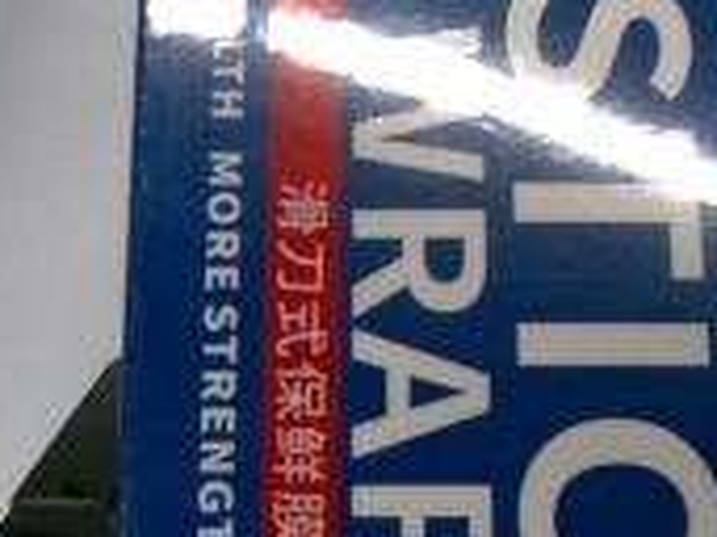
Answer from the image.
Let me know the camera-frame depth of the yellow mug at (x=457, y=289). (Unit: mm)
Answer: Not in this picture.
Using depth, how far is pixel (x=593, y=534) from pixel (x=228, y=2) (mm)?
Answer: 47 mm.
